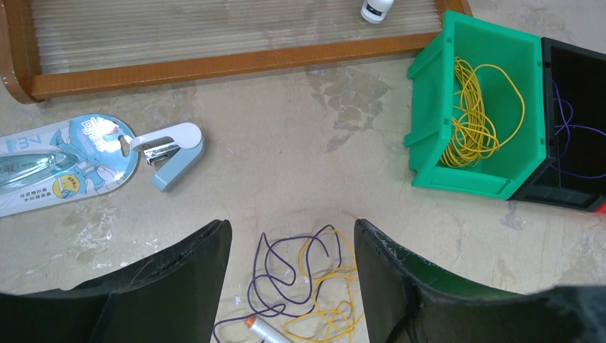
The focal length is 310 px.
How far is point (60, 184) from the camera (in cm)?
28.4
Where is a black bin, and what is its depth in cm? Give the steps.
Pixel: (573, 64)
Endpoints: (557, 205), (587, 49)
Apparent size = sqrt((587 - 557)**2 + (205 - 49)**2) = 159 px
Actual size ~ 18.2 cm
Distance from the camera = focal length * actual size / apparent size = 310 * 18.2 / 159 = 35.5 cm
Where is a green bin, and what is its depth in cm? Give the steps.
Pixel: (474, 39)
Endpoints: (472, 193), (481, 21)
Apparent size = sqrt((481 - 472)**2 + (193 - 21)**2) = 172 px
Actual size ~ 18.6 cm
Distance from the camera = focal length * actual size / apparent size = 310 * 18.6 / 172 = 33.5 cm
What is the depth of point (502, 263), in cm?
37.0
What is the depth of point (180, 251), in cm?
9.7
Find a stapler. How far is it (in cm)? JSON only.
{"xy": [175, 144], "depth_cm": 29.4}
